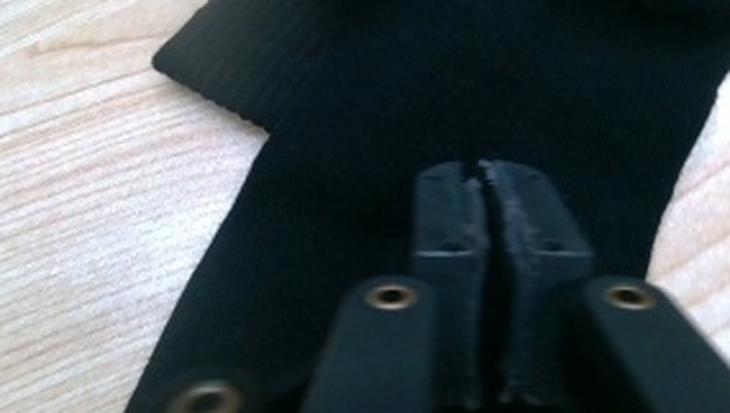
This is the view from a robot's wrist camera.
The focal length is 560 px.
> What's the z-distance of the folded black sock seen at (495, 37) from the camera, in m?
Approximately 0.107 metres.
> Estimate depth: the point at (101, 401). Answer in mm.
The camera is 117 millimetres from the point at (101, 401).
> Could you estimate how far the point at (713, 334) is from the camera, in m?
Around 0.100 metres.
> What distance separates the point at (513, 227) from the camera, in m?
About 0.081 metres from the camera.
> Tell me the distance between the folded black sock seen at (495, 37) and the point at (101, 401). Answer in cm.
Just about 10.6 centimetres.
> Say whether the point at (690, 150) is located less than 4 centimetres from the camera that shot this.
no
